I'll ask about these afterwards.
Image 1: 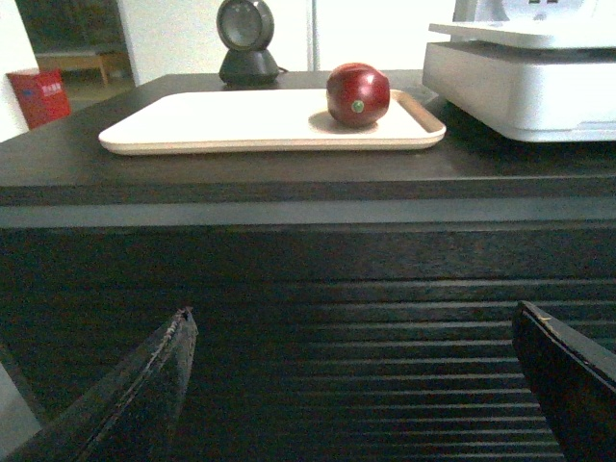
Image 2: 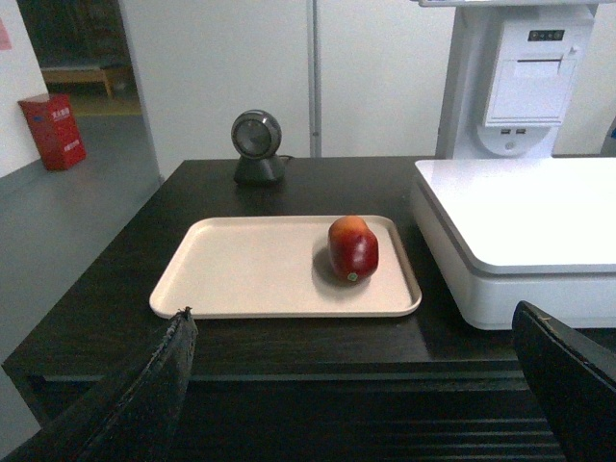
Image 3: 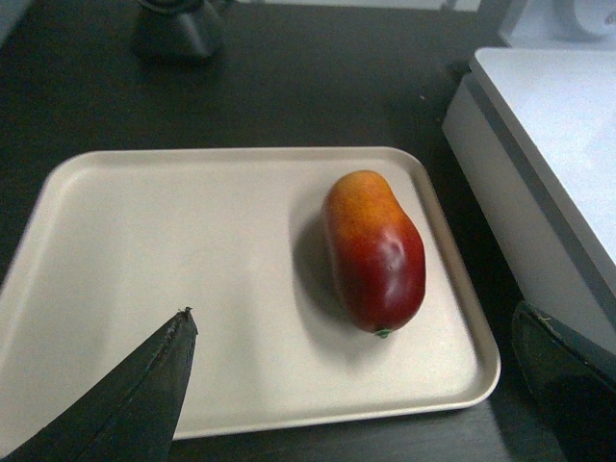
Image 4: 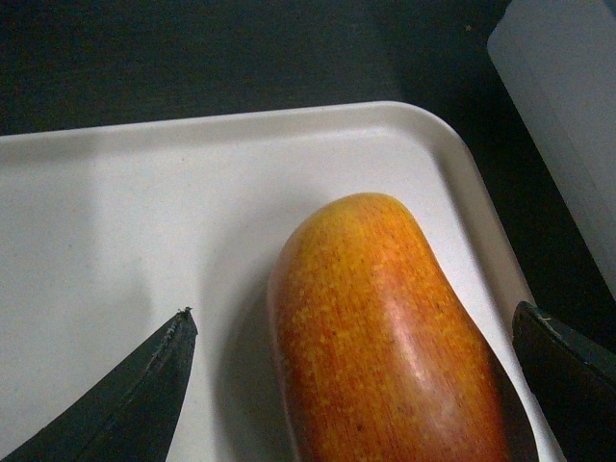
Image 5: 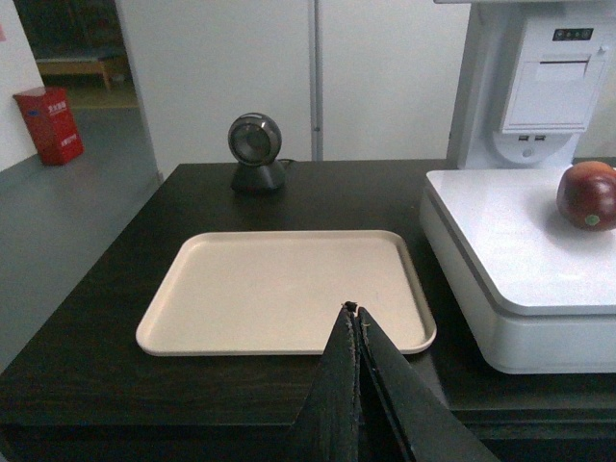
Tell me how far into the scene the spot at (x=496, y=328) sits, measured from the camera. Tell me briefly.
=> It's 32.2 centimetres away.
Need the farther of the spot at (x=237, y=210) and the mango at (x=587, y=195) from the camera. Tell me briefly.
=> The spot at (x=237, y=210) is farther.
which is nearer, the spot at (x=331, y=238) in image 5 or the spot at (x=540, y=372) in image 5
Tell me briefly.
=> The spot at (x=540, y=372) in image 5 is closest.
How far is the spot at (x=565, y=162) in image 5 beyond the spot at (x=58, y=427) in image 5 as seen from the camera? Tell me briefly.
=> Approximately 28.7 centimetres.
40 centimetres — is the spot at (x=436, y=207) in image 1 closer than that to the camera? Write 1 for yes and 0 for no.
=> 1
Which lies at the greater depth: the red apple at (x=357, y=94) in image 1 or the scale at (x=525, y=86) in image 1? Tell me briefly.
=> That's the red apple.
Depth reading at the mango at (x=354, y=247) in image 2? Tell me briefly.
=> Somewhere near 44.1 centimetres.
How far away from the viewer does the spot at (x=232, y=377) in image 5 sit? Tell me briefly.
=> Looks like 35.8 centimetres.
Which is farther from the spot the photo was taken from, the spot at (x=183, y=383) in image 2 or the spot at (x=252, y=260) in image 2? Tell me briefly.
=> Looks like the spot at (x=252, y=260) in image 2.
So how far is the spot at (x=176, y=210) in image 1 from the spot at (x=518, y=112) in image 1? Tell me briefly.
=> About 26.2 centimetres, straight-line.
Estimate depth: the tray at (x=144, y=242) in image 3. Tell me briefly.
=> The camera is 27.8 centimetres from the tray at (x=144, y=242) in image 3.
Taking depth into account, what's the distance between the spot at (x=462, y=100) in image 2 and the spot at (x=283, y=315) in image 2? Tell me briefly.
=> Best guess: 45.6 centimetres.
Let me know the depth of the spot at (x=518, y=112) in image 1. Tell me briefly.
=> Maybe 28.4 centimetres.
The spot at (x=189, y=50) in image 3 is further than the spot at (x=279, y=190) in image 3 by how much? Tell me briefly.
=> About 9.8 centimetres further away.
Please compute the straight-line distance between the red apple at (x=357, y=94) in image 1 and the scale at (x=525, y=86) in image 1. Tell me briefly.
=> About 13.6 centimetres.
